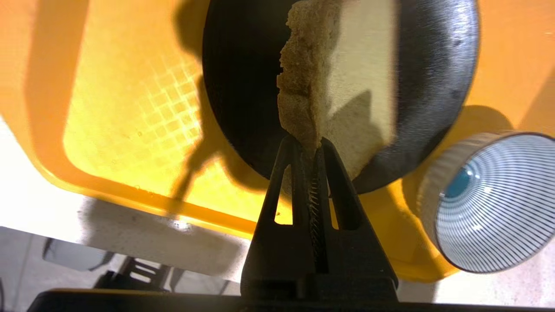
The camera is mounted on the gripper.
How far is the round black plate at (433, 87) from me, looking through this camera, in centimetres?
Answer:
The camera is 22.2 cm from the round black plate at (433, 87).
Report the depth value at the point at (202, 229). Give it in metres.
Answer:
0.246 m from the camera.
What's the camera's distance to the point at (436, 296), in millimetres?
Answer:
320 mm.
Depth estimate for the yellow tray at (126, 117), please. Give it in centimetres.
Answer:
I'd say 20.6 cm.
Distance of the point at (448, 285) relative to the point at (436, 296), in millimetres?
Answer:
I get 19 mm.
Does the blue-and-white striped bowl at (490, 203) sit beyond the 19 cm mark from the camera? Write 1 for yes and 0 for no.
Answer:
1
